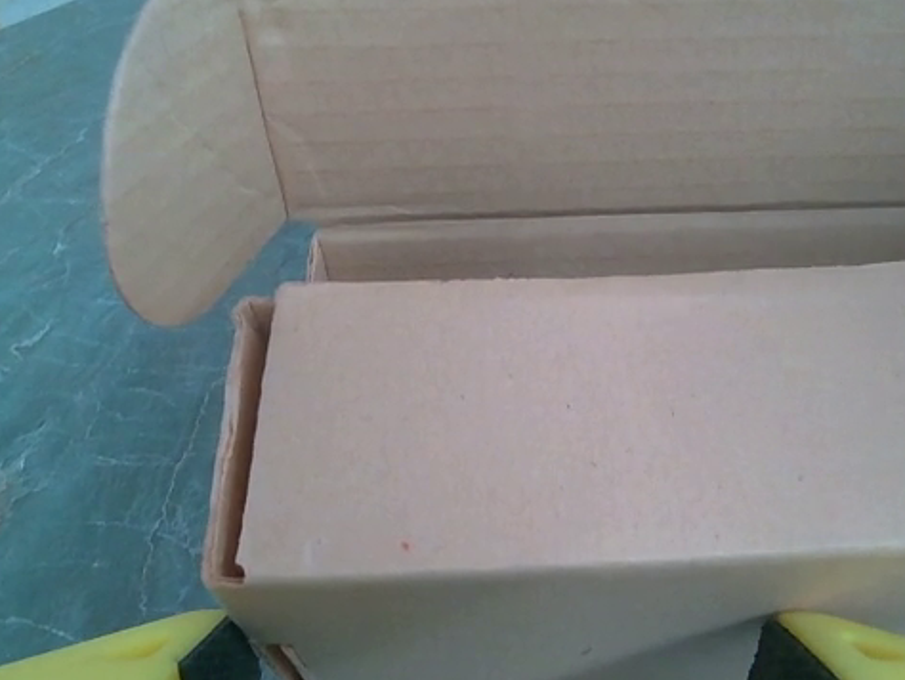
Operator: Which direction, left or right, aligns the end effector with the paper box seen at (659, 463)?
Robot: right
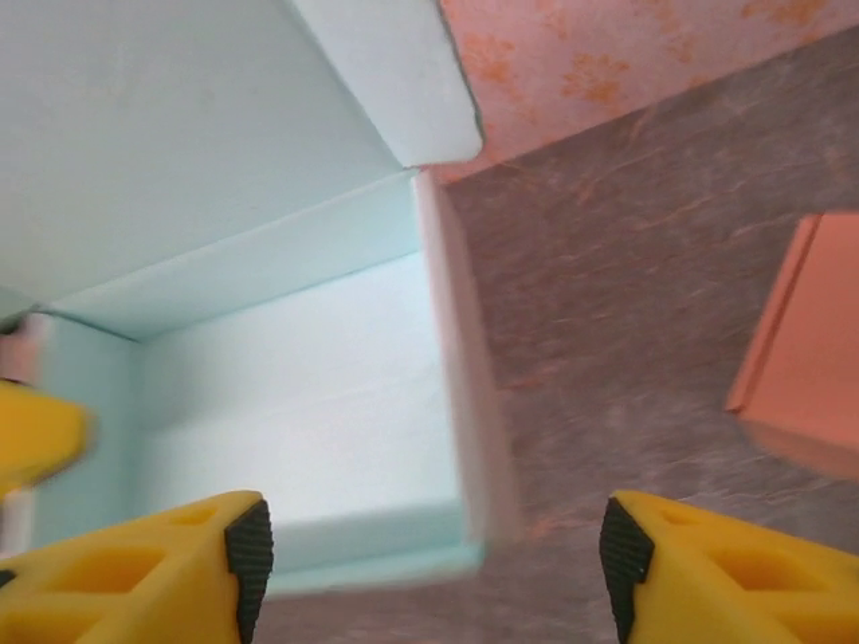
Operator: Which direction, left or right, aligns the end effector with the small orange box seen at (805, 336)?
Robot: right
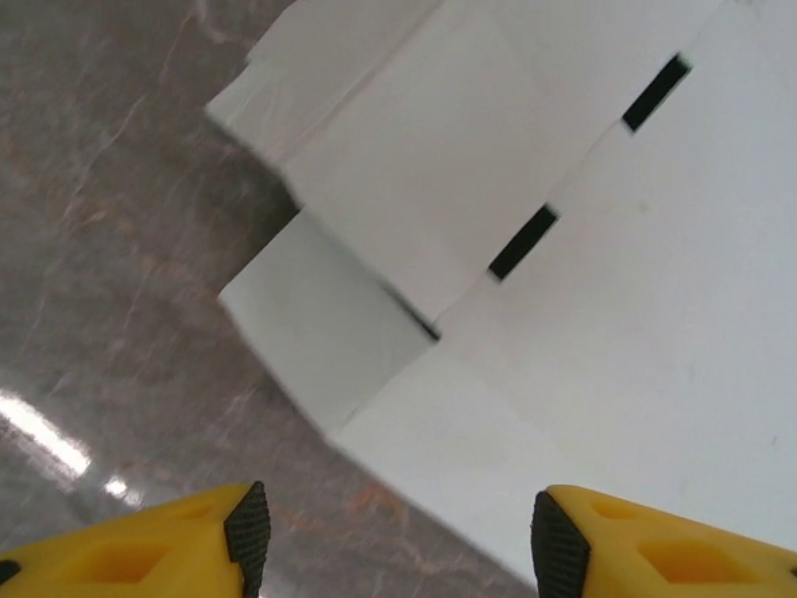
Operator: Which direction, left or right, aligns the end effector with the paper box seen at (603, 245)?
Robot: right
